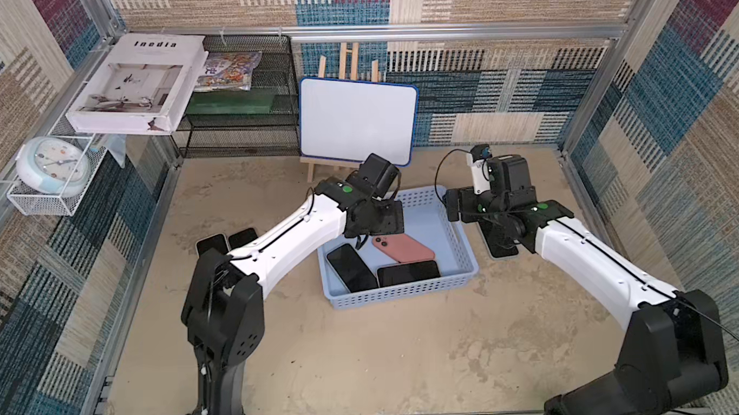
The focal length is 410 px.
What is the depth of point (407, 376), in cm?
83.5
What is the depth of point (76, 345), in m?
0.830
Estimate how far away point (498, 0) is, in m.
0.926
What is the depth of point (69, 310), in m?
0.812
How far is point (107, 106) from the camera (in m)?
0.717
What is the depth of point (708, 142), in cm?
76.5
